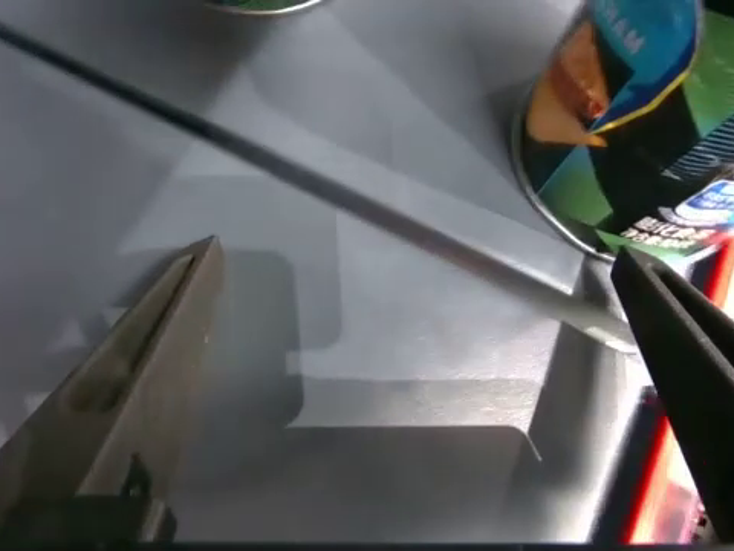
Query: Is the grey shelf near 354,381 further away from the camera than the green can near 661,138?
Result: yes
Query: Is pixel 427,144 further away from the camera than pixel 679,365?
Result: yes
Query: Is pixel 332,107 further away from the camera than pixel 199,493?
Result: yes
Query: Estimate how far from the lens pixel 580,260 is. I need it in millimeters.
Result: 134mm
